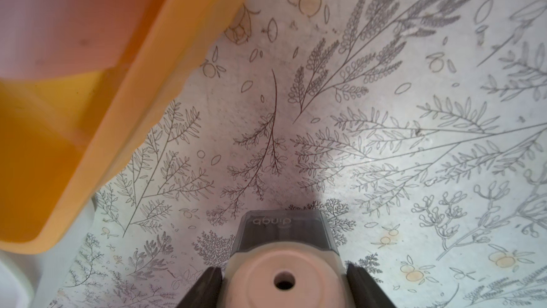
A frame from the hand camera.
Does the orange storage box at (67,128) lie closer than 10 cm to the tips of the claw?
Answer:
No
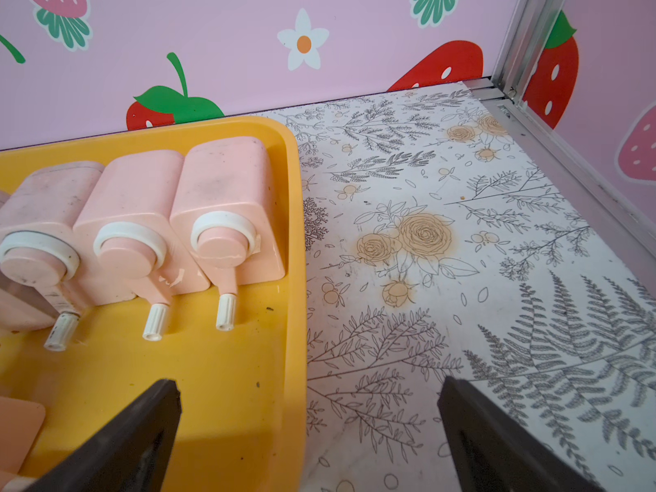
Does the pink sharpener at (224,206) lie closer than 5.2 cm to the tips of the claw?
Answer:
No
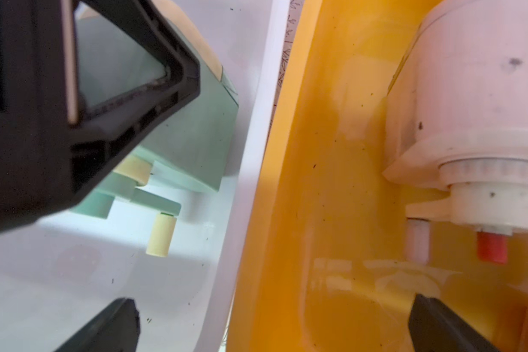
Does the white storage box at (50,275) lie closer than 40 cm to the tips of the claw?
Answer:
Yes
